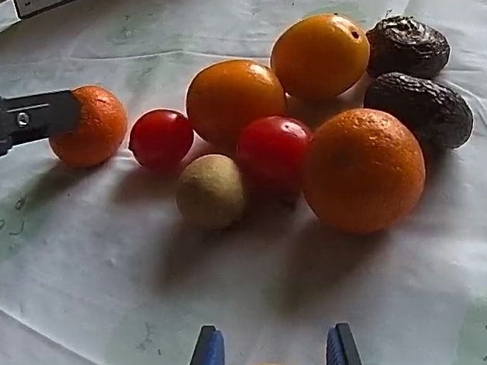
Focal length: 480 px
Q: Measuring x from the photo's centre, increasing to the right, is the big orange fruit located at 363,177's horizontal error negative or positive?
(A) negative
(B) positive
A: B
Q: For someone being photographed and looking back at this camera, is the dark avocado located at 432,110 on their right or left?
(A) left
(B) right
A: A
